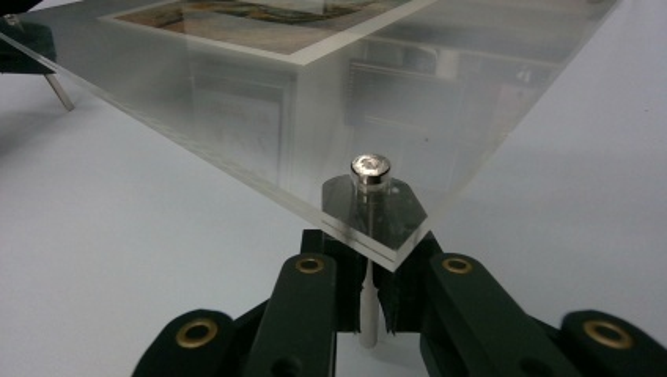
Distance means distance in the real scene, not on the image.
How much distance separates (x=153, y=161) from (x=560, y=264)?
0.230 meters

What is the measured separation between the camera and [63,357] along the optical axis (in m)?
0.141

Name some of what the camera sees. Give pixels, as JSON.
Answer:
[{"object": "pin", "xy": [367, 313]}]

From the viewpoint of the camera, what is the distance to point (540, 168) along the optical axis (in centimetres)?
16.9

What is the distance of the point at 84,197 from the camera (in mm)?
207

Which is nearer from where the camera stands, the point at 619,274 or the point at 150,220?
the point at 619,274

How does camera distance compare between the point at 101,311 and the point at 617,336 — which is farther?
the point at 101,311

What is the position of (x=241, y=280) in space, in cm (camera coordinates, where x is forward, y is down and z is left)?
(15.1, 4.1, 4.0)

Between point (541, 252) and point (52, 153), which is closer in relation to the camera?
point (541, 252)

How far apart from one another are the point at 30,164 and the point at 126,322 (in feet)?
0.575

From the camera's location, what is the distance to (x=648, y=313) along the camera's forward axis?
120 mm

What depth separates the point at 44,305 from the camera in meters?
0.159

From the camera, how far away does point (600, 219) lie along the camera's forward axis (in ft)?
0.478

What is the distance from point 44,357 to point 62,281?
0.114 feet

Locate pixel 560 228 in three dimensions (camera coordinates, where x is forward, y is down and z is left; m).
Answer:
(0.147, 0.017, -0.098)

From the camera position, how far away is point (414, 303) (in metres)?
0.078

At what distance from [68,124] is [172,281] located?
0.204m

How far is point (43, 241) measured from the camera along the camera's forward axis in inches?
7.32
